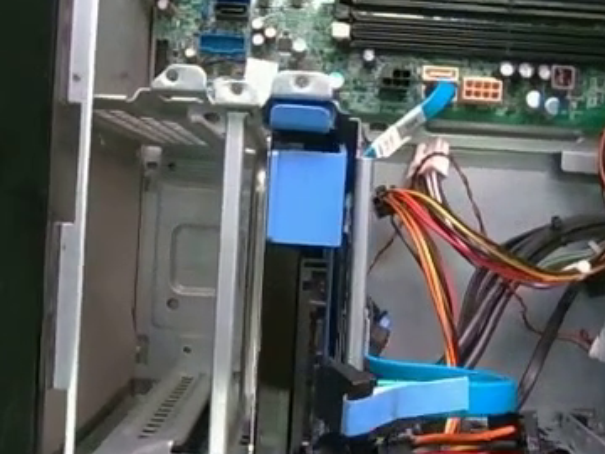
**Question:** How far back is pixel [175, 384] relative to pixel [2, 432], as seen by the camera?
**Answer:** 0.141 metres

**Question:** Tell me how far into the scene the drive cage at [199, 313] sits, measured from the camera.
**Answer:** 0.350 metres

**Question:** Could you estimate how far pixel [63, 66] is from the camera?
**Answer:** 0.177 metres

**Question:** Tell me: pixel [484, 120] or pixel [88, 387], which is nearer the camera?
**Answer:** pixel [88, 387]

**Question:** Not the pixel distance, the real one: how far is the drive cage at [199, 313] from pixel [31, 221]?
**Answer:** 0.182 metres

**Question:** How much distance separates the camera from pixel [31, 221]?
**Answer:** 0.175 metres

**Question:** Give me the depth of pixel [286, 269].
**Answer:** 0.195 metres

